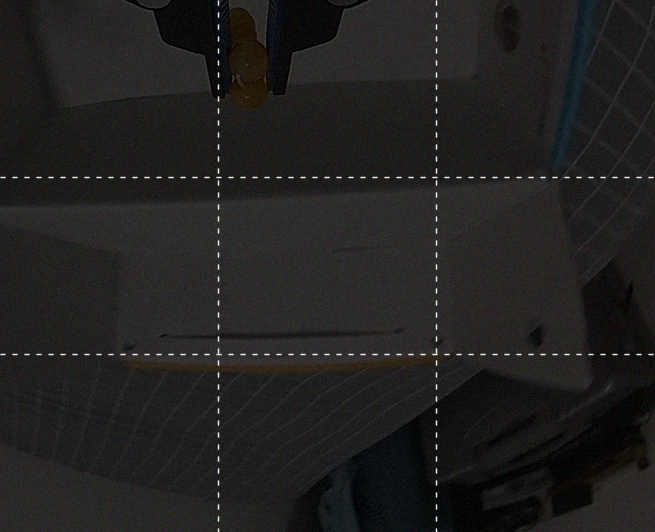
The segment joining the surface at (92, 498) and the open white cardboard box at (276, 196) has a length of 107.4 cm.
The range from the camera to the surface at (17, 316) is 25.2 cm.
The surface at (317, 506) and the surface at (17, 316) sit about 106.5 cm from each other.
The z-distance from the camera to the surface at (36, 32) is 23.2 cm.
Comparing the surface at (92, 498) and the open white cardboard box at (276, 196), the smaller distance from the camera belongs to the open white cardboard box at (276, 196).
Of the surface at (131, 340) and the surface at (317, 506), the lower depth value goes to the surface at (131, 340).
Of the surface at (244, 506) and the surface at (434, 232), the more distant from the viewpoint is the surface at (244, 506).
